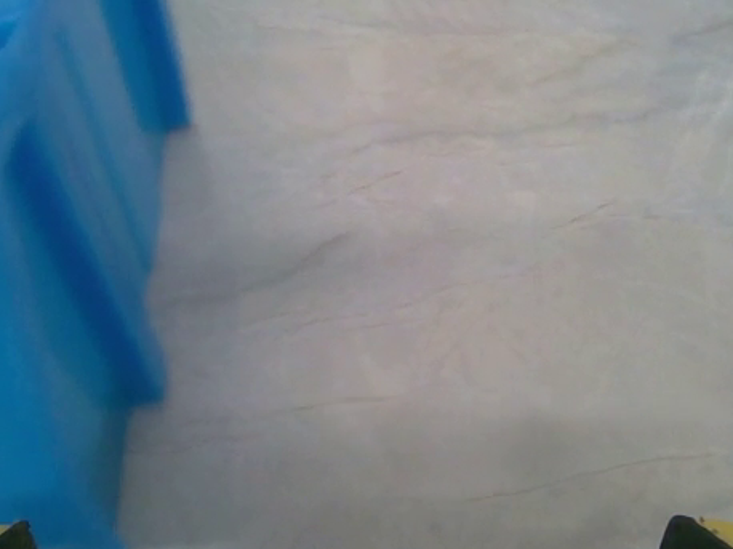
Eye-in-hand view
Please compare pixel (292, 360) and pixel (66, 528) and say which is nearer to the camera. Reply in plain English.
Pixel (66, 528) sits closer.

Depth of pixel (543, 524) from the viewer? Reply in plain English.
About 0.163 m.

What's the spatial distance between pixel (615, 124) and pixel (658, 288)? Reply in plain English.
Close to 0.092 m.

